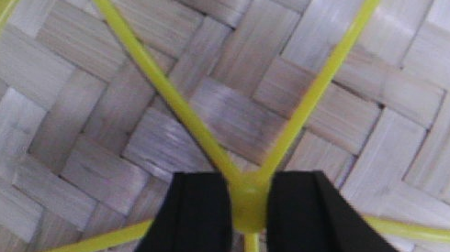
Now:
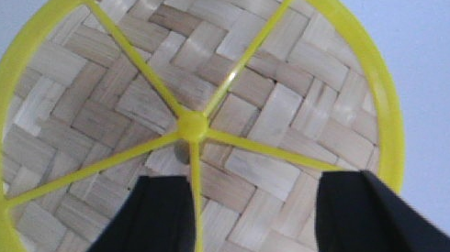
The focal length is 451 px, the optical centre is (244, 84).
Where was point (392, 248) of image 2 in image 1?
on the gripper
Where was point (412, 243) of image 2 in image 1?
on the gripper
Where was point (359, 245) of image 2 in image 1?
on the gripper
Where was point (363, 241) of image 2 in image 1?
on the gripper
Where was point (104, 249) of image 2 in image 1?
on the gripper
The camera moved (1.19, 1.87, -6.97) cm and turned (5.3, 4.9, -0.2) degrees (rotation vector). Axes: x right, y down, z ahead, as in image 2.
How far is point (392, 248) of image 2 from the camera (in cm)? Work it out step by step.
Same point in image 1: it moves with the camera, so can't triangulate
Depth ~ 8.3 cm
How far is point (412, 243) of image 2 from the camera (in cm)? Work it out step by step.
Same point in image 1: it moves with the camera, so can't triangulate
Depth ~ 7.9 cm
